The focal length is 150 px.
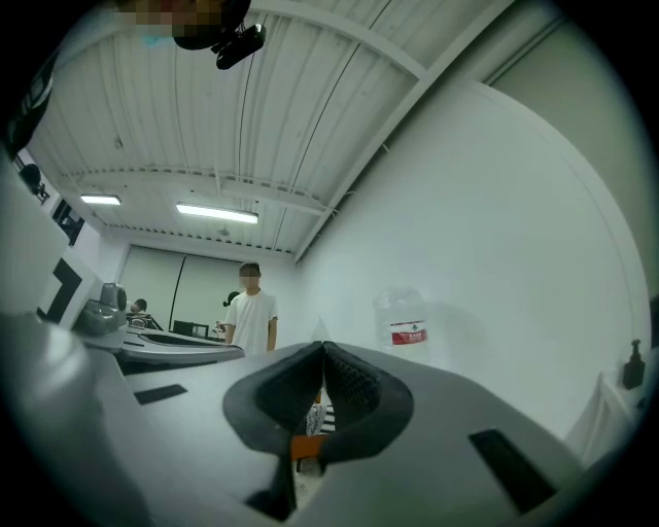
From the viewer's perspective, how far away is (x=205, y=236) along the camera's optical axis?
2.75 m

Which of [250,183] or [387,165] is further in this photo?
[250,183]

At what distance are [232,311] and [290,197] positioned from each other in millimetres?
1545

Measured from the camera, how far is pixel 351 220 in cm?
175.2

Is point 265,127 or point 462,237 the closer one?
point 462,237

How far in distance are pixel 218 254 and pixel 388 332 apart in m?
3.54

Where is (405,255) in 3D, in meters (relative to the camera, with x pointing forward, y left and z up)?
(1.015, -0.530, 0.057)

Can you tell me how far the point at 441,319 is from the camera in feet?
2.31

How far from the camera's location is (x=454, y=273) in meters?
0.68

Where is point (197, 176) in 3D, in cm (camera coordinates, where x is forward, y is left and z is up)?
(148.2, 169.8, 112.8)

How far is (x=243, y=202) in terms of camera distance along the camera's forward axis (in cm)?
204.1

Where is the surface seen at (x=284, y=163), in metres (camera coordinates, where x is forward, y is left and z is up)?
(1.556, 0.506, 1.153)

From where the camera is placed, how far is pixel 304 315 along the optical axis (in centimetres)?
276.2

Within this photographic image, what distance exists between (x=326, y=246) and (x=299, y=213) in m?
0.70

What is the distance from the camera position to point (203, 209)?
159.4 cm

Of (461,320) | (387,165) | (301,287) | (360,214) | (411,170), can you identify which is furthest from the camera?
(301,287)

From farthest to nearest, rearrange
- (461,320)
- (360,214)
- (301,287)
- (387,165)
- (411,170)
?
(301,287)
(360,214)
(387,165)
(411,170)
(461,320)

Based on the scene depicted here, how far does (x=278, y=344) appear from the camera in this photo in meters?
2.51

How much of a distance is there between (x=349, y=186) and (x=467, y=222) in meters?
1.37

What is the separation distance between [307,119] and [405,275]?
1600 millimetres

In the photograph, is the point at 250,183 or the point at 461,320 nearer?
the point at 461,320

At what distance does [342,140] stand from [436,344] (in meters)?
1.88

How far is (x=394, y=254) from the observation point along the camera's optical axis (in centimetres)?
110.4
